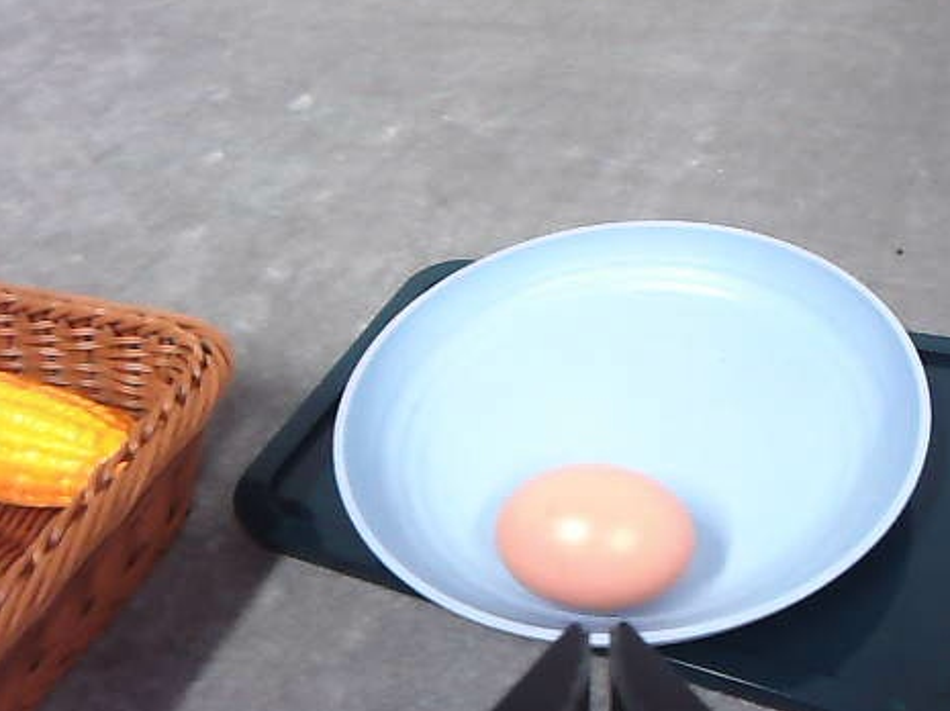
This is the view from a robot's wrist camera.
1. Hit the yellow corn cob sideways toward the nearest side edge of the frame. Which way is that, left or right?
left
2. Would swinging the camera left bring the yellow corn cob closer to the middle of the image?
yes
